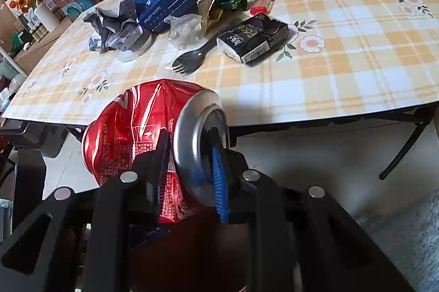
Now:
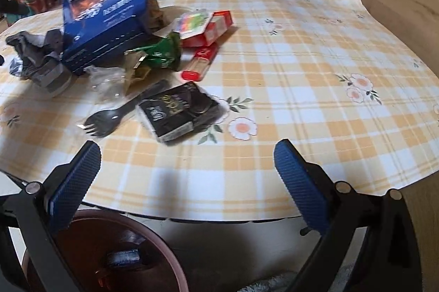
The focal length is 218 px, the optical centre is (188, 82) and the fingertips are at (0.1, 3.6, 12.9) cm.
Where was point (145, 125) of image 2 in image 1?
[228, 52]
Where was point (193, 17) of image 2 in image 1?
out of view
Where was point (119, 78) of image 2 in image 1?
[197, 24]
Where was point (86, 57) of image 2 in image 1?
[162, 14]
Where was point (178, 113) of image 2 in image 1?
[255, 36]
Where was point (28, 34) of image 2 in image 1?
[101, 10]
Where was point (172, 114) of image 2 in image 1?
[249, 37]
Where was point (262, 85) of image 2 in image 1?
[323, 8]
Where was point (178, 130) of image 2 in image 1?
[257, 49]
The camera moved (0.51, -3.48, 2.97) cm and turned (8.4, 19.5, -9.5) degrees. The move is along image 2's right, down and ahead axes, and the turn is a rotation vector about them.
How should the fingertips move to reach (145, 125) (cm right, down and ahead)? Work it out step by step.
Same point in image 1: (228, 52)
Lens distortion: small
With the camera's turn undone = (228, 52) rotated by (-8.4, -19.5, 9.5) degrees = (155, 85)
Disparity in y = 85 - 125 = -40 px
Pixels from centre = 85 - 82 = 3 px
Depth = (focal length * move down - pixels from centre * move ahead) / disparity = (218 * (-3.48) - 3 * 2.97) / (-40) = (-758.64 - 8.91) / (-40) = -767.55 / (-40) = 19.2 cm
Right of the camera ≈ -3.9 cm
Down from the camera ≈ 3.9 cm
Offset = (right, down, depth) - fingertips = (-3.9, 3.9, 19.2) - (0.1, 3.6, 12.9) = (-4.0, 0.3, 6.3) cm
Between the fingers? no
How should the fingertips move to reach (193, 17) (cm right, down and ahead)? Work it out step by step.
Same point in image 1: out of view, so can't triangulate
Depth by eye ≈ 31.1 cm
Right of the camera ≈ 0.8 cm
Down from the camera ≈ -9.7 cm
Offset = (right, down, depth) - fingertips = (0.8, -9.7, 31.1) - (0.1, 3.6, 12.9) = (0.7, -13.3, 18.2) cm
Between the fingers? no
